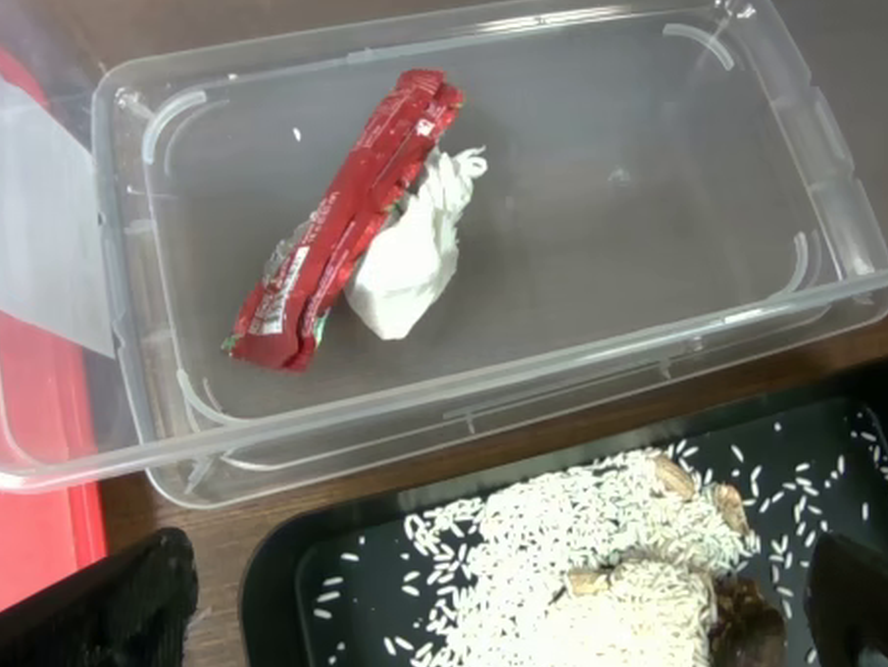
To face the white paper seen at (x=32, y=173) head-on, the hand should translate 0.141 meters to the left and 0.035 meters up.
Along the gripper's pointing direction, the white paper seen at (x=32, y=173) lies ahead of the fingertips by 0.118 meters.
I can touch the red wrapper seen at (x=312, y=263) with my fingertips by moving 0.064 meters to the left, 0.002 meters up and 0.131 meters forward.
